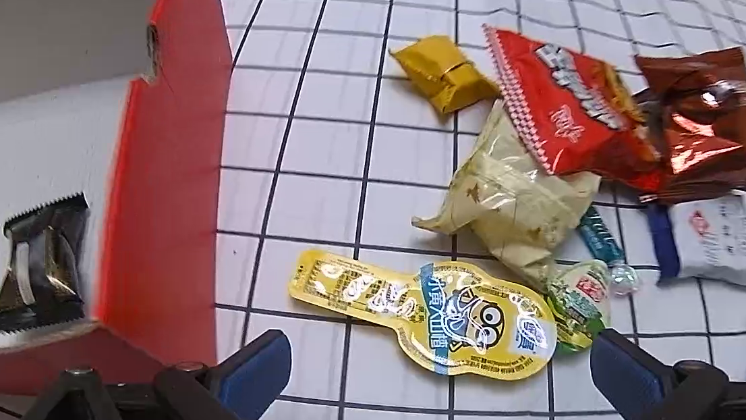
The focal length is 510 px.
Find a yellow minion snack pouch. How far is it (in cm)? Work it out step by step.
Pixel: (456, 321)
Opposite edges: (299, 256), (550, 358)
Size in pixels = sqrt((550 - 299)^2 + (358 - 256)^2) = 271 px
Physical size ≈ 12.3 cm
Depth = focal length * physical size / size in pixels = 510 * 12.3 / 271 = 23.1 cm
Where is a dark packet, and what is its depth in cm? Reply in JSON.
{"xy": [40, 287], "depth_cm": 17.1}
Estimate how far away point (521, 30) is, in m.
0.338
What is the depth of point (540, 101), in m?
0.240
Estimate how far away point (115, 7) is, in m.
0.230
